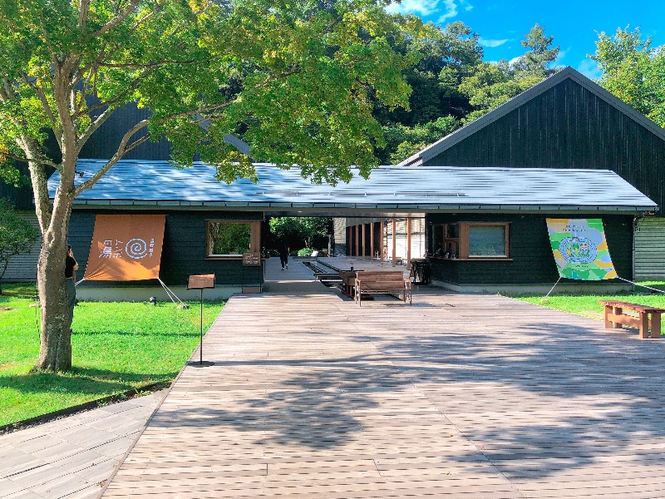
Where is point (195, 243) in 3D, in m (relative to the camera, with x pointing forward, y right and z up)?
(16.06, -4.11, 0.19)

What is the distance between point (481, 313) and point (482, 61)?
184 ft

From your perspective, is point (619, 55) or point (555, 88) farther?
point (619, 55)

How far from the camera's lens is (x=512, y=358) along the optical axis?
25.1ft

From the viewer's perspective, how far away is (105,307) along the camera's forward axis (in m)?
14.1

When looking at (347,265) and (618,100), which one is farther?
(347,265)

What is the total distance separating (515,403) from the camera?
5.54m

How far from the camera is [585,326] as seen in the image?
33.8 ft

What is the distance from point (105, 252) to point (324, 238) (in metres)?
29.5

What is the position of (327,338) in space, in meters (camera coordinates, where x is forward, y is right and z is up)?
(9.05, -0.08, -1.50)

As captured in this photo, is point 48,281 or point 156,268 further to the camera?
point 156,268

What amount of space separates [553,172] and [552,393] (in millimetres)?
16095

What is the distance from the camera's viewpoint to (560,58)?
74.3m

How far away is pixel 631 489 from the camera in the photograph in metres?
3.65

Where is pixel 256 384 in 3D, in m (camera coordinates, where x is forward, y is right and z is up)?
(6.23, -0.89, -1.57)

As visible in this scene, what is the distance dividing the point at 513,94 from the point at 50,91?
4298 centimetres

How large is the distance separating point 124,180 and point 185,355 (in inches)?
399

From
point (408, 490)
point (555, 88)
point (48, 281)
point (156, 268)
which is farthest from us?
point (555, 88)

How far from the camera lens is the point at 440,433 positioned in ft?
15.4

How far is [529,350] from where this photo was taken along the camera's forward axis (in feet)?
26.7

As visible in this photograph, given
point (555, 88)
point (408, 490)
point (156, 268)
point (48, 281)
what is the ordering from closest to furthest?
point (408, 490), point (48, 281), point (156, 268), point (555, 88)

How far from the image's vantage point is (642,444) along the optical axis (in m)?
4.46

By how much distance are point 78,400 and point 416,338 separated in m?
5.19
